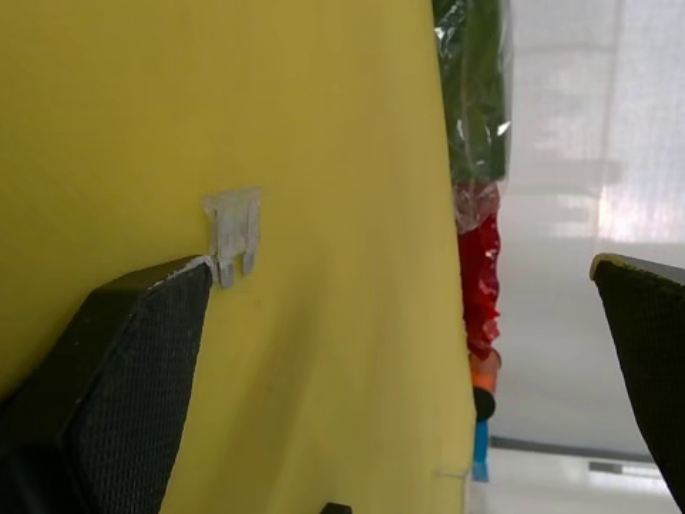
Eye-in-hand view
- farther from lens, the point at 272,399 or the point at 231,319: The point at 272,399
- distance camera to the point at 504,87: 0.405m
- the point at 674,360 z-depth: 0.077m
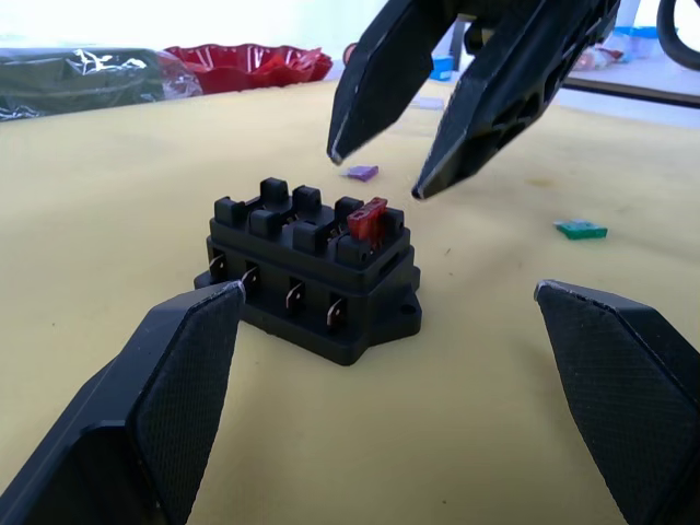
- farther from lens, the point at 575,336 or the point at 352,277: The point at 352,277
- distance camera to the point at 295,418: 0.110m
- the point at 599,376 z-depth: 0.078m
